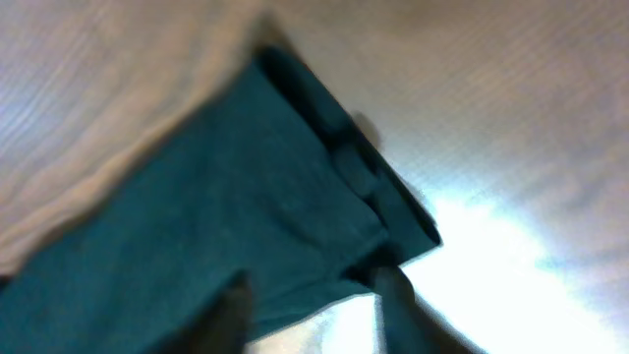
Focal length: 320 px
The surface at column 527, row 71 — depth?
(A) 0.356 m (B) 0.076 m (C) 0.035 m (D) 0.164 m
(D) 0.164 m
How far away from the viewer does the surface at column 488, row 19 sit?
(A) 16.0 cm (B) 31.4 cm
(A) 16.0 cm
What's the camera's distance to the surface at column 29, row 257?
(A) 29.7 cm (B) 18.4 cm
(A) 29.7 cm
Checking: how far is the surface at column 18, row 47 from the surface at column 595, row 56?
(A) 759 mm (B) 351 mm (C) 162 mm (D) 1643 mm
(B) 351 mm
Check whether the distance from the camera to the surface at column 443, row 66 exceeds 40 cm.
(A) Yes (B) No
(B) No
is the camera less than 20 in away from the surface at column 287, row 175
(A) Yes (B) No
(A) Yes
